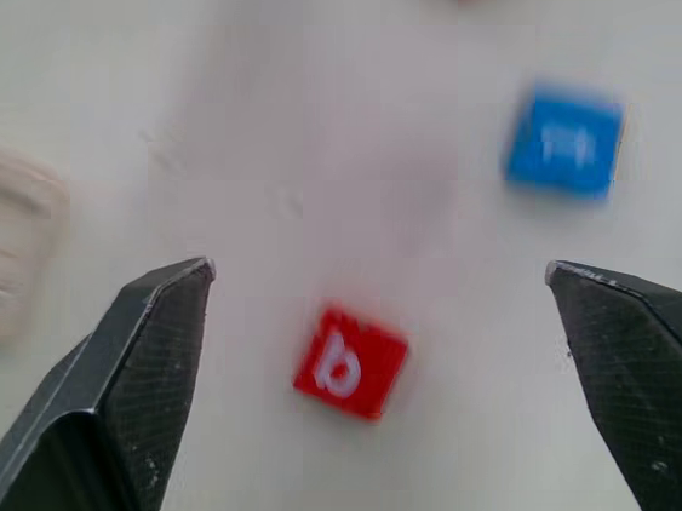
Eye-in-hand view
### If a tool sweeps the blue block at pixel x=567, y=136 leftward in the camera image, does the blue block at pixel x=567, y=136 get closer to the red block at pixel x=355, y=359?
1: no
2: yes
2

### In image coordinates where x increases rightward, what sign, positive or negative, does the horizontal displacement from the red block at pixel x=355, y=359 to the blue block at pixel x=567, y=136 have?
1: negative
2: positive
2

